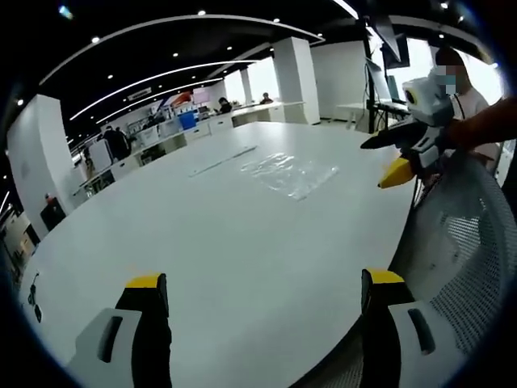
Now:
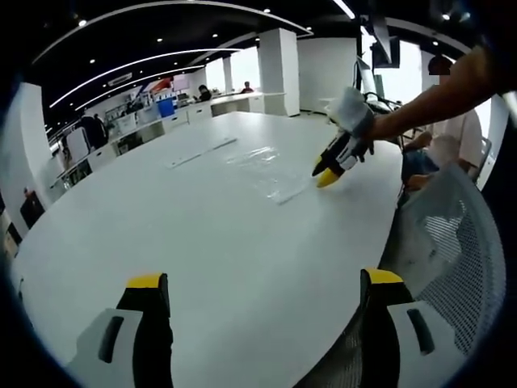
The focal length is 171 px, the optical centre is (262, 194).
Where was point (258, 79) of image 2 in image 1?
[277, 89]
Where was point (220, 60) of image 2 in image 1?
[238, 72]
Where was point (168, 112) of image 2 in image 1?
[190, 125]
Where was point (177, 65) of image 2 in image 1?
[195, 79]
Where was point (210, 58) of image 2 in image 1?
[227, 71]
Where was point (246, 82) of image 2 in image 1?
[265, 93]
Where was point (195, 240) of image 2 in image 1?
[210, 240]
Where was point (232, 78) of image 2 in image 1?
[251, 89]
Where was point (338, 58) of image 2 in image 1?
[353, 63]
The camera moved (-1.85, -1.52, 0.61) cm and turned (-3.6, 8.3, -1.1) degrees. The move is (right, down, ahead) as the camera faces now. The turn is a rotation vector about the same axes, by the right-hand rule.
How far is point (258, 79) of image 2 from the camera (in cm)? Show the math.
Same point in image 1: (277, 89)
Lens distortion: too large to triangulate
Depth by eye: about 469.2 cm
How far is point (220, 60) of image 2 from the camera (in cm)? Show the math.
Same point in image 1: (238, 72)
Lens distortion: too large to triangulate
Depth by eye: about 517.0 cm
